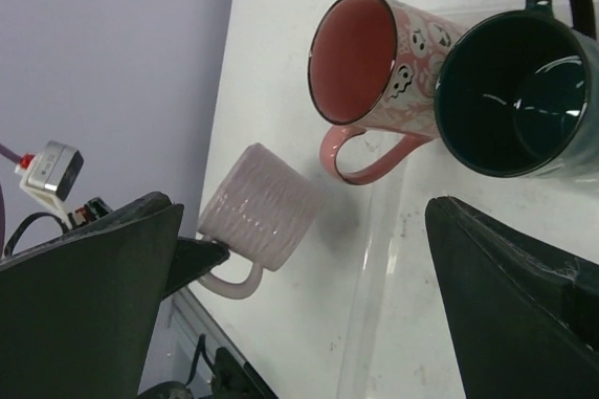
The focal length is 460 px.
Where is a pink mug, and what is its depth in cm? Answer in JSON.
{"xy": [403, 47], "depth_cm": 26.4}
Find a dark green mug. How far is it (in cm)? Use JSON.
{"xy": [539, 95], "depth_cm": 30.3}
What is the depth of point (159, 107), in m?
0.718
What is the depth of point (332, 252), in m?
0.473
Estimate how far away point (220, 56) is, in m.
0.755
